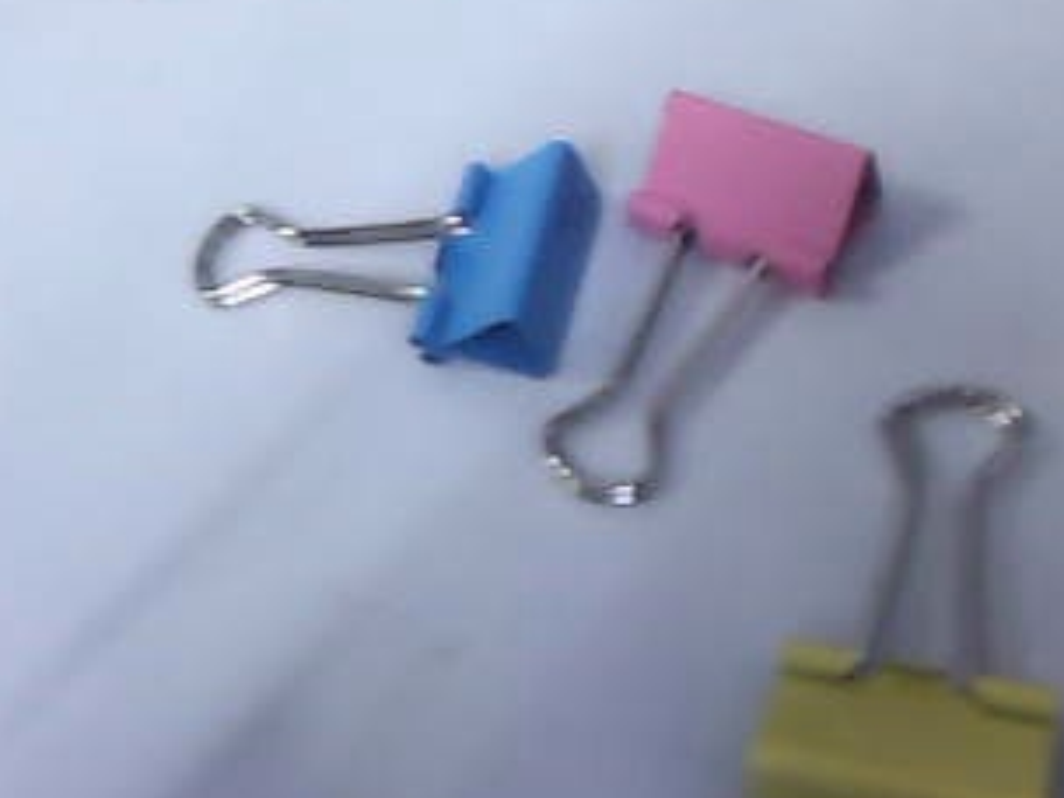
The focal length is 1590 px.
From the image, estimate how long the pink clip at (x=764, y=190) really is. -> It measures roughly 1.0in.
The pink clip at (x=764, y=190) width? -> It's about 0.6in across.
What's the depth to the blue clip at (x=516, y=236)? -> The camera is 7.0in from the blue clip at (x=516, y=236).
